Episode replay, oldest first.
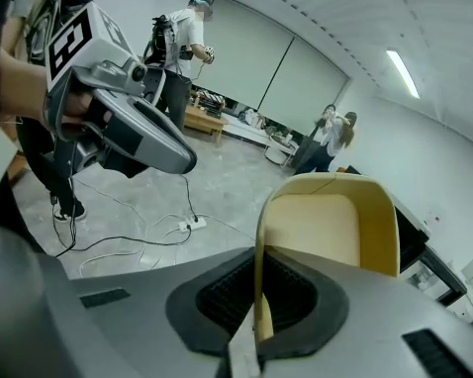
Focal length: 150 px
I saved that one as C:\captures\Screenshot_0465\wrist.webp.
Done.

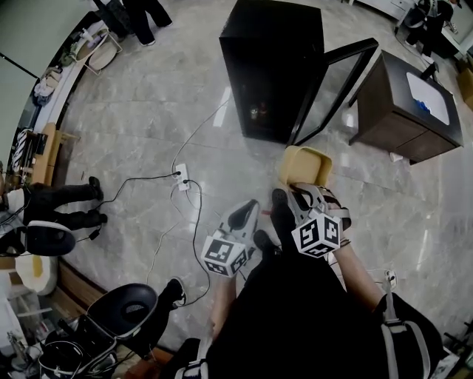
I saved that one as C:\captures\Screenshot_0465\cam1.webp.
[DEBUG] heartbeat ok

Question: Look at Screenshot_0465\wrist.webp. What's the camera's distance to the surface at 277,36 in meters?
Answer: 2.02 metres

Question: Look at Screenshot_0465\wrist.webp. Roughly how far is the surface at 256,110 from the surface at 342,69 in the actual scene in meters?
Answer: 2.32 metres

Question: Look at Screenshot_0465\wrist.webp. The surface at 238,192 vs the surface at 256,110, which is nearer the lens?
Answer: the surface at 238,192

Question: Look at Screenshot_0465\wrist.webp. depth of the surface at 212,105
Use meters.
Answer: 2.52 metres

